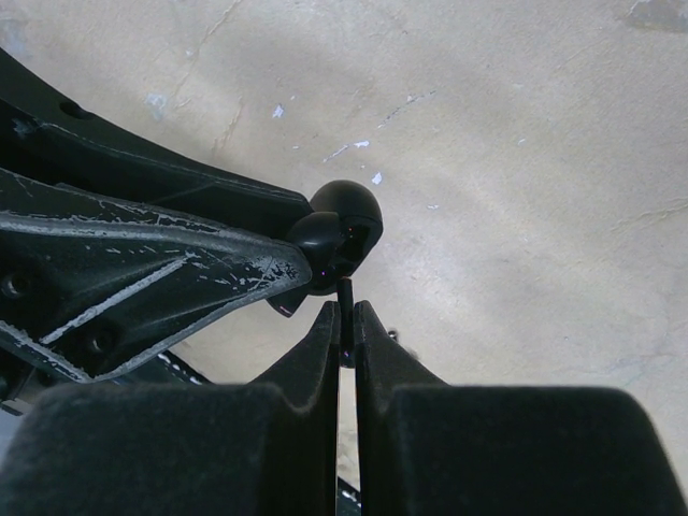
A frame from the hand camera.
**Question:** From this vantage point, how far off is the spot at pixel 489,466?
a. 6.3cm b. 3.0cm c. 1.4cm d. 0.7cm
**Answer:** b

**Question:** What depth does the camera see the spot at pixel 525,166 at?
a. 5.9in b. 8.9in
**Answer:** b

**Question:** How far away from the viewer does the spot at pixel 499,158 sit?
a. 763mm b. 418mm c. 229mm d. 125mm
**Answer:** c

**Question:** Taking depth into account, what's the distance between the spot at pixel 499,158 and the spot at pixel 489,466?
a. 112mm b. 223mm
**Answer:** b

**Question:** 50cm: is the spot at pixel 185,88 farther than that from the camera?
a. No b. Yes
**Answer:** a

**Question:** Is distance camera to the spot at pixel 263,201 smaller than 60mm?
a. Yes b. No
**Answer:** b

